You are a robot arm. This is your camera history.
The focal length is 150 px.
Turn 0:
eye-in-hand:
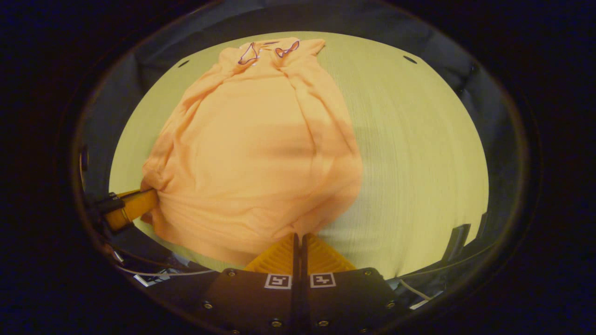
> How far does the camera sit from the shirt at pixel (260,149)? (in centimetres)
The camera sees the shirt at pixel (260,149) at a depth of 15.8 cm.
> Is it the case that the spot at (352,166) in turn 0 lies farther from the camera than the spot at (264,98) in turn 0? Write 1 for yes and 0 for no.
0
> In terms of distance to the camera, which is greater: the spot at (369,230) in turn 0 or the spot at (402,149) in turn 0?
Ranking the spot at (369,230) in turn 0 and the spot at (402,149) in turn 0 by depth, the farther comes out as the spot at (402,149) in turn 0.
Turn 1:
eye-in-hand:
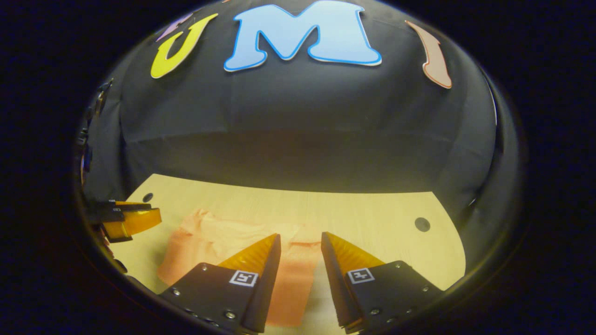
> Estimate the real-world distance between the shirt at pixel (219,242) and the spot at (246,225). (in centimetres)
The spot at (246,225) lies at a distance from the shirt at pixel (219,242) of about 7.5 cm.
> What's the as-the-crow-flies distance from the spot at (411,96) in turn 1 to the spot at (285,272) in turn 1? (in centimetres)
distance from the spot at (411,96) in turn 1 to the spot at (285,272) in turn 1 is roughly 48.4 cm
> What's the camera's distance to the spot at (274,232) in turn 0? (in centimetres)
The estimated depth of the spot at (274,232) in turn 0 from the camera is 13.6 cm.
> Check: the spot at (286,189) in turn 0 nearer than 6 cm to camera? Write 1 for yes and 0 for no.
0
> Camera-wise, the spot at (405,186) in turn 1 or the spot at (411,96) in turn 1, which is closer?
Of the spot at (405,186) in turn 1 and the spot at (411,96) in turn 1, the lower depth value goes to the spot at (411,96) in turn 1.
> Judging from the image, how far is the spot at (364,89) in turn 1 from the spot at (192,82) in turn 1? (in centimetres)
A string stretched from the spot at (364,89) in turn 1 to the spot at (192,82) in turn 1 would measure 43.1 cm.
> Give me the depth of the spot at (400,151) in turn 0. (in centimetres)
Along the camera's viewing axis, the spot at (400,151) in turn 0 is 15.5 cm out.
